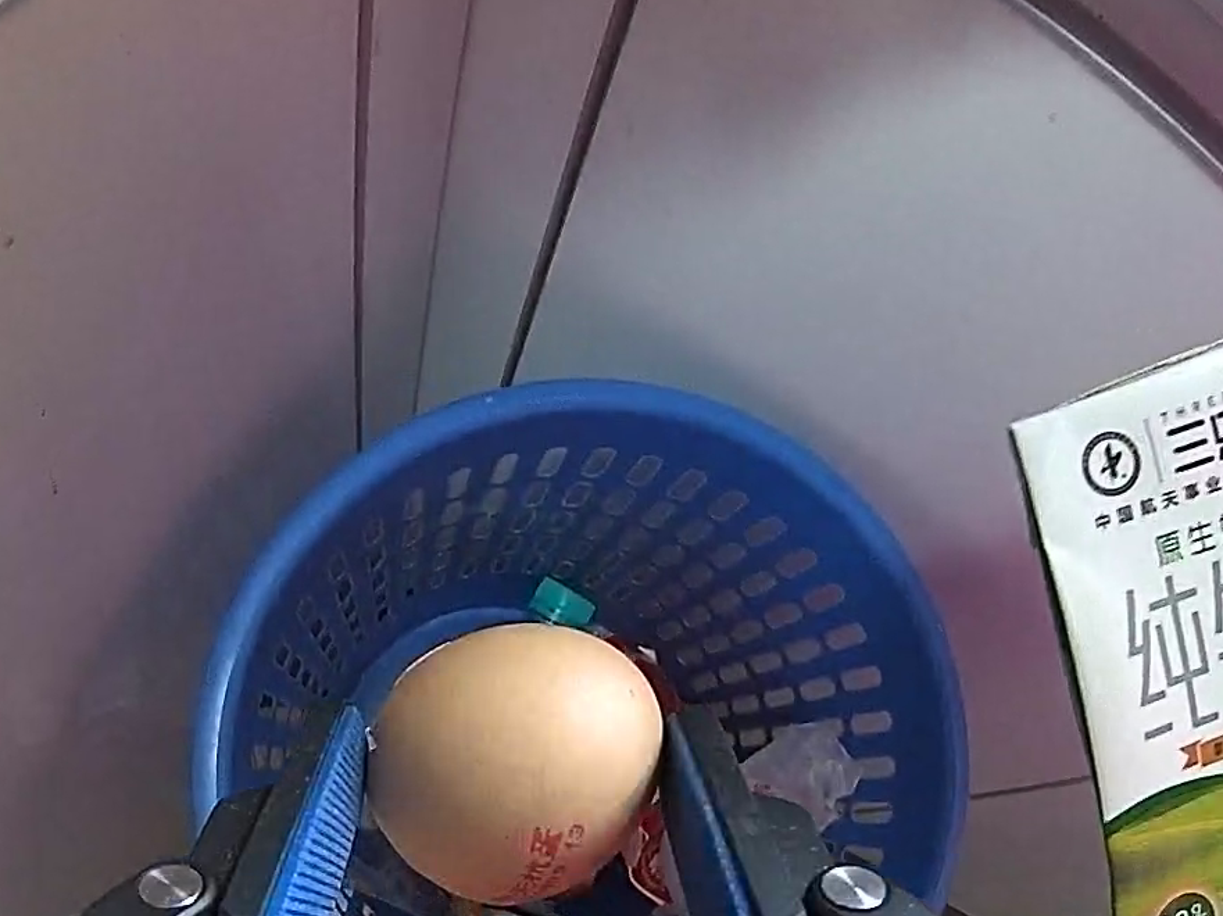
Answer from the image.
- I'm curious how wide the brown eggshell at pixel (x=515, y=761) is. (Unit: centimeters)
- Just about 3.7 centimeters.
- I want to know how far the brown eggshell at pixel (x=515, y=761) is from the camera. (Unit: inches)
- That's 4.0 inches.
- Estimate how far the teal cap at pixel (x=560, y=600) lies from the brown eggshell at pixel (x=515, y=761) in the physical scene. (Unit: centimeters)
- approx 30.9 centimeters
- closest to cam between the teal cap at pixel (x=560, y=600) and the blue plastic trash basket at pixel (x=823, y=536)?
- The blue plastic trash basket is closer to the camera.
